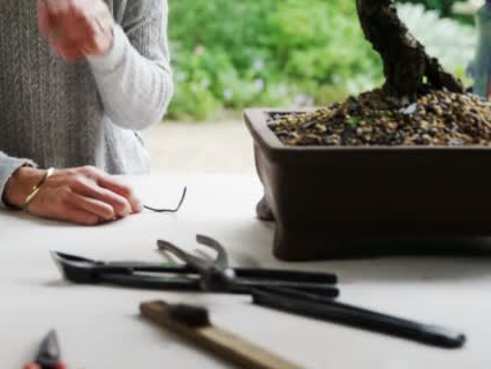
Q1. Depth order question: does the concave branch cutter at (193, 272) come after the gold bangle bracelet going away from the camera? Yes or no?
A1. No.

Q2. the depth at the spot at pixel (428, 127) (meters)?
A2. Approx. 1.032 m.

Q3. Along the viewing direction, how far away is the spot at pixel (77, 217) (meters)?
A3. Approx. 1.123 m.

